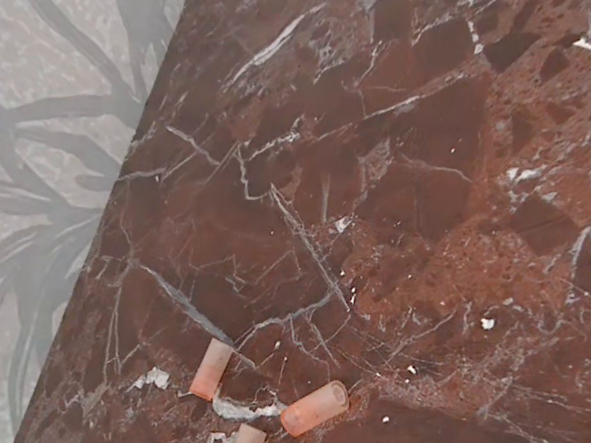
> I'd like to know how much farther the point at [458, 25] is than the point at [393, 283] from where the camera is. (in mm)
approx. 57 mm
> Could you estimate how far the point at [511, 223] is from the camera? (in mm)
approx. 286 mm
> From this vantage point, how far off is the point at [398, 197]? (in mm)
approx. 347 mm
